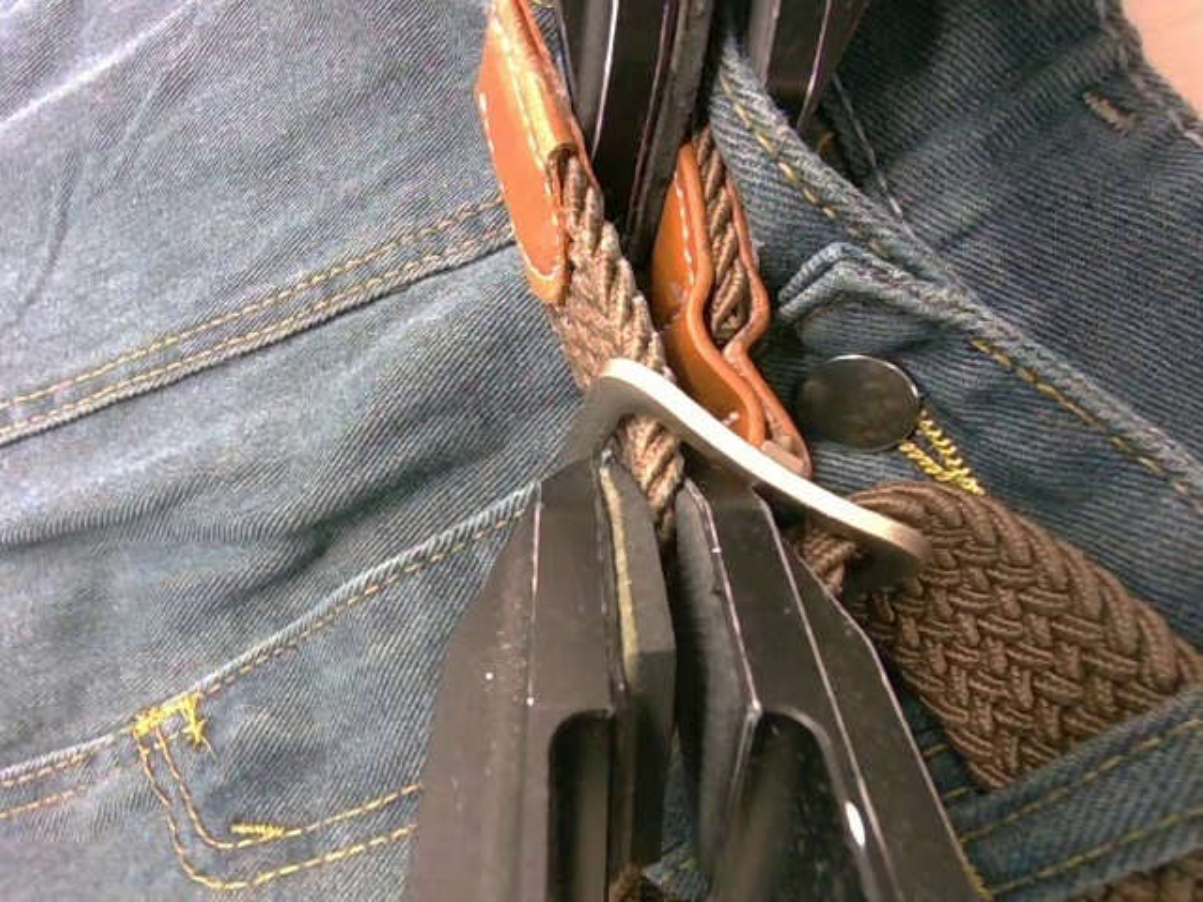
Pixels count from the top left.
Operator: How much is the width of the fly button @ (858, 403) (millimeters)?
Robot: 15 millimeters
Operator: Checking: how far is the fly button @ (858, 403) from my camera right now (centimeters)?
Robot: 9.3 centimeters
